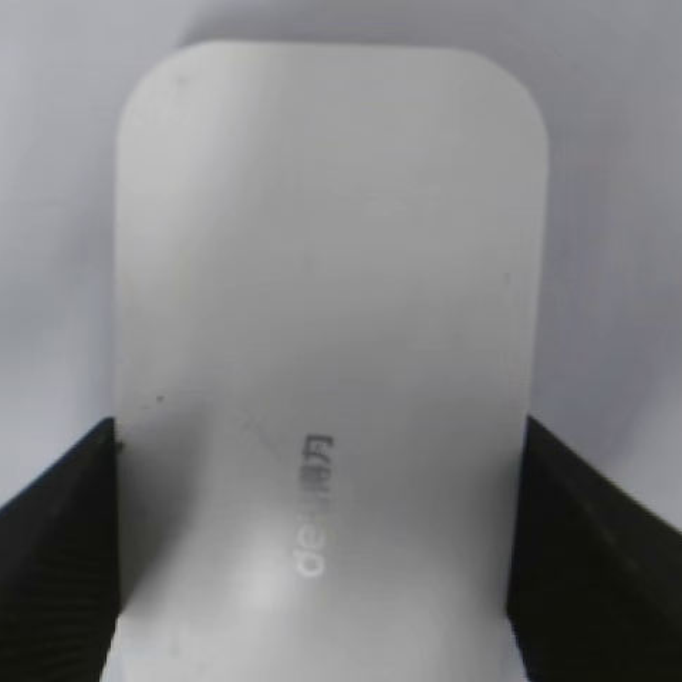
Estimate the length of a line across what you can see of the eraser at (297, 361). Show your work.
Real size ≈ 6.0 cm
Endpoints: (115, 360), (531, 364)
Size in pixels = √((531 − 115)² + (364 − 360)²) = 416 px
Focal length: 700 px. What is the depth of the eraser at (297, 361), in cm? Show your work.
Depth = focal length × real size ÷ size in pixels = 700 × 6.0 ÷ 416 = 10.1 cm
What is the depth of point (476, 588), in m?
0.105
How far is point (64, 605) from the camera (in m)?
0.084
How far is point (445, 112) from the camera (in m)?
0.098
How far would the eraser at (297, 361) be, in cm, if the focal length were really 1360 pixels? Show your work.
Depth = focal length × real size ÷ size in pixels = 1360 × 6.0 ÷ 416 = 19.6 cm
